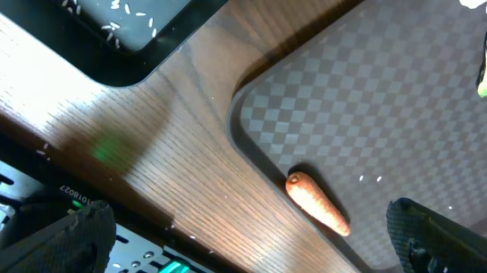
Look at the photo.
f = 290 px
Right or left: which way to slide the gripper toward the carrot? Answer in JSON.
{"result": "right"}

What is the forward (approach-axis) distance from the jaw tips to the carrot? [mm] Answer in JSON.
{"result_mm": 152}

